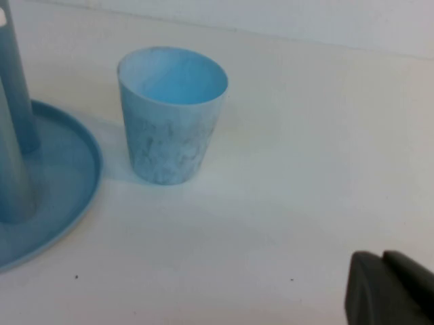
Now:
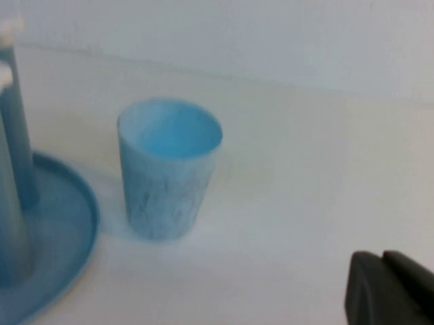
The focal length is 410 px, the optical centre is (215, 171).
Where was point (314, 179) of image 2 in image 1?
[320, 131]
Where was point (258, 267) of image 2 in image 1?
[261, 215]
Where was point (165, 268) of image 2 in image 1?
[169, 214]
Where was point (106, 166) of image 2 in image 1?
[108, 114]
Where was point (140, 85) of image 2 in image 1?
[140, 33]
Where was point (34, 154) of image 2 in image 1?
[33, 103]
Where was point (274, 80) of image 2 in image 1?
[280, 30]
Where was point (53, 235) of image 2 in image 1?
[56, 181]
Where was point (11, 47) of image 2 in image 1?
out of view
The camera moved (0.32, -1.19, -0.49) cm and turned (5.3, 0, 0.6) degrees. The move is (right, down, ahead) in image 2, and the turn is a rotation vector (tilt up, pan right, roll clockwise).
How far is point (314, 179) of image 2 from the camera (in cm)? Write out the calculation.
Match in image 1: (320, 131)
Lens distortion: small
With the camera's turn undone = (320, 131) rotated by (-5.3, 0, -0.6) degrees = (319, 168)
Disparity in y = 168 - 179 = -11 px
Pixels from centre = 168 - 171 = -3 px
Depth = (focal length · move down - pixels from centre · move ahead) / disparity = (410 · (-1.19) - (-3) · (-0.49)) / (-11) = (-487.9 - 1.47) / (-11) = -489.37 / (-11) = 44.5 cm
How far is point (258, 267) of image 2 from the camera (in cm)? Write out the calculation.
Match in image 1: (261, 215)
Lens distortion: small
With the camera's turn undone = (261, 215) rotated by (-5.3, 0, -0.6) degrees = (262, 253)
Disparity in y = 253 - 267 = -14 px
Pixels from centre = 253 - 171 = 82 px
Depth = (focal length · move down - pixels from centre · move ahead) / disparity = (410 · (-1.19) - 82 · (-0.49)) / (-14) = (-487.9 - (-40.18)) / (-14) = -447.72 / (-14) = 32.0 cm
